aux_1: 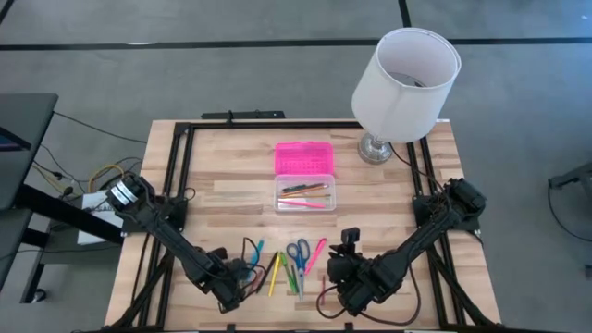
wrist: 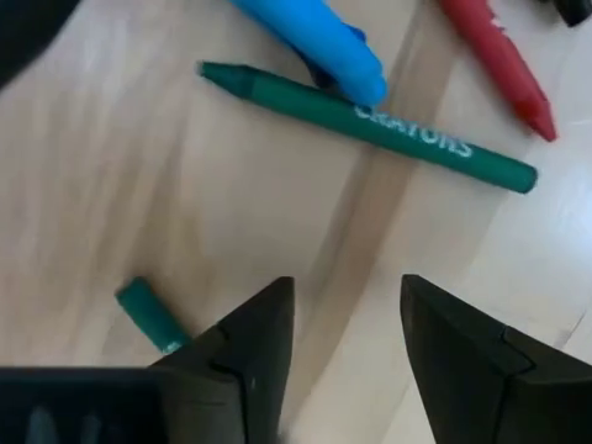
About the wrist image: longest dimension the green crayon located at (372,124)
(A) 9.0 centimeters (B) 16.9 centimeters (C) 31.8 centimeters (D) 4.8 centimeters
A

